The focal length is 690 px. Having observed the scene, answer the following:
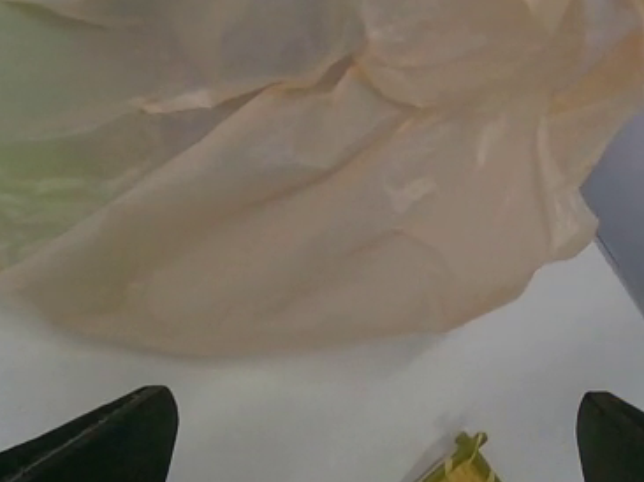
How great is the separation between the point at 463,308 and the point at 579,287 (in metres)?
0.257

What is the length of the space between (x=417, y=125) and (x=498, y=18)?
2.36 inches

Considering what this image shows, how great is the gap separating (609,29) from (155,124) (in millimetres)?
189

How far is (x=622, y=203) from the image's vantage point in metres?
0.562

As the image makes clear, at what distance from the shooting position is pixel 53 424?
0.357 meters

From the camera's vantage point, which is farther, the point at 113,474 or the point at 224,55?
the point at 224,55

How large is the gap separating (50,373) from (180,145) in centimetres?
14.7

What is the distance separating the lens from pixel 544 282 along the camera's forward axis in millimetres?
504

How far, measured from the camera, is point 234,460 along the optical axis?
1.240 feet

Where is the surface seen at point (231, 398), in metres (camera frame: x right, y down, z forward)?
(-0.051, 0.090, 0.392)

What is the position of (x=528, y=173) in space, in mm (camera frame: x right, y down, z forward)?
(82, -27, 271)

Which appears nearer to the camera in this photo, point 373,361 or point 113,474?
point 113,474

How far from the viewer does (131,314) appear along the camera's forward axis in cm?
34.5

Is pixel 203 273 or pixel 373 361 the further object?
pixel 373 361

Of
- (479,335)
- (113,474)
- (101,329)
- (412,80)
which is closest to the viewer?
(113,474)

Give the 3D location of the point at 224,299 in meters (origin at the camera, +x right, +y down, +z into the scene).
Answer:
(-0.045, 0.028, 0.326)

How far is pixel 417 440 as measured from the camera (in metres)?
0.418

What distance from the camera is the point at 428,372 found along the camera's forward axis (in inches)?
17.33

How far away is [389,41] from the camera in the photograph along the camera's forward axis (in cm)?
24.8

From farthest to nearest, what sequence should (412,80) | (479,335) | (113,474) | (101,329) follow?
(479,335) → (101,329) → (412,80) → (113,474)

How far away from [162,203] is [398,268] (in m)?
0.102

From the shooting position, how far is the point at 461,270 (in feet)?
0.928

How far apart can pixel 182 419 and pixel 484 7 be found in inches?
10.37
